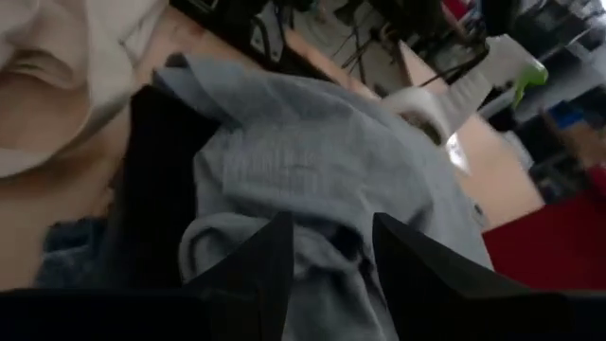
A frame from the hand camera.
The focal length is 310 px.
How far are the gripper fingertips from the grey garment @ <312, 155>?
about 0.038 m

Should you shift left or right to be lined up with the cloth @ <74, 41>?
left

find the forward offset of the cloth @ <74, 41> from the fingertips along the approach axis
about 0.162 m

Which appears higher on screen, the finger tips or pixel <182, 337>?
the finger tips

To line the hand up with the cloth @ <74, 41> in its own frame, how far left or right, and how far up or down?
0.190 m to the left and 0.068 m up

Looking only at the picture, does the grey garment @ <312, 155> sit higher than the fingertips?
yes

